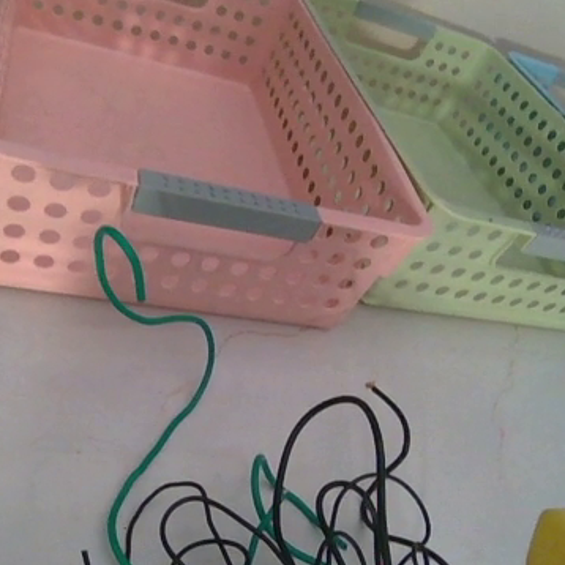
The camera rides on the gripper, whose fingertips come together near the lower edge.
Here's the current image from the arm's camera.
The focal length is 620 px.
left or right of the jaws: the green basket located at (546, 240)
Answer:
Right.
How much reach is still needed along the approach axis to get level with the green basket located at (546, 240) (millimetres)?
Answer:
239 mm.
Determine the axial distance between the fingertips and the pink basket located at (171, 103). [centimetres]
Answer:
40.1 cm.
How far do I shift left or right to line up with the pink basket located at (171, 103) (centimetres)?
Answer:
Left: 3.2 cm.
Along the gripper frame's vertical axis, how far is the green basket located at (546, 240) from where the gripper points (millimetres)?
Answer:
Down: 34 mm.
